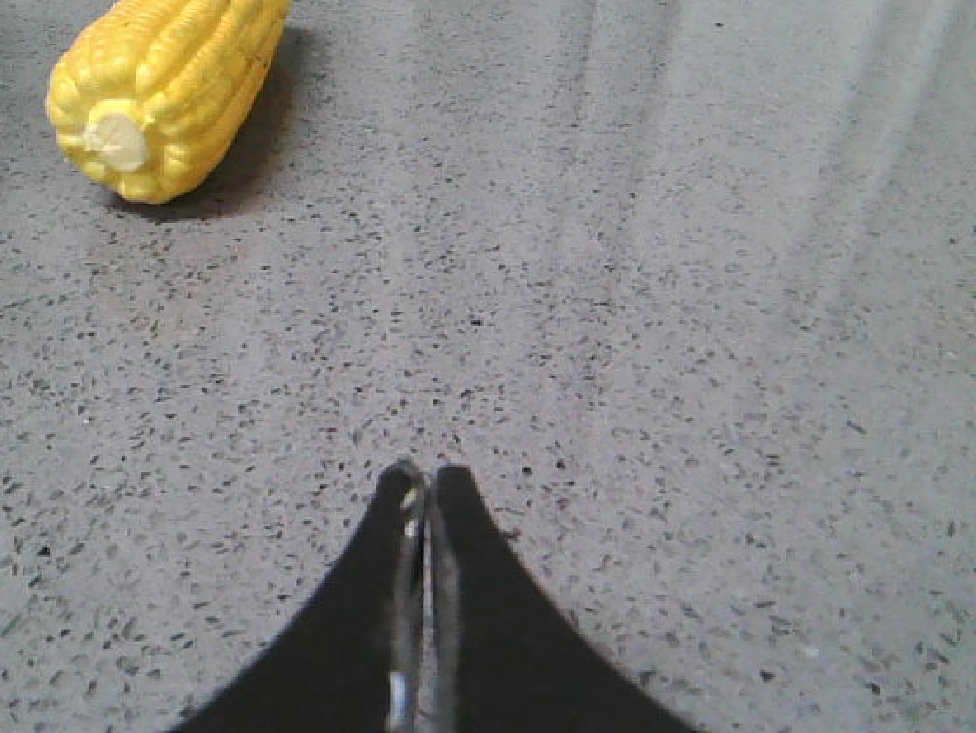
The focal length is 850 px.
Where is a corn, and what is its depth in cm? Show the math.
Location: (153, 89)
Opposite edges: (115, 5), (243, 120)
Size in the image = sqrt((243 - 115)^2 + (120 - 5)^2) = 172 px
Real size: about 4.9 cm
Distance from the camera = focal length * real size / size in the image = 850 * 4.9 / 172 = 24.2 cm
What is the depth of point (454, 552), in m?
0.090
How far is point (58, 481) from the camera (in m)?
0.173
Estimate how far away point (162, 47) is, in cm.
23.2
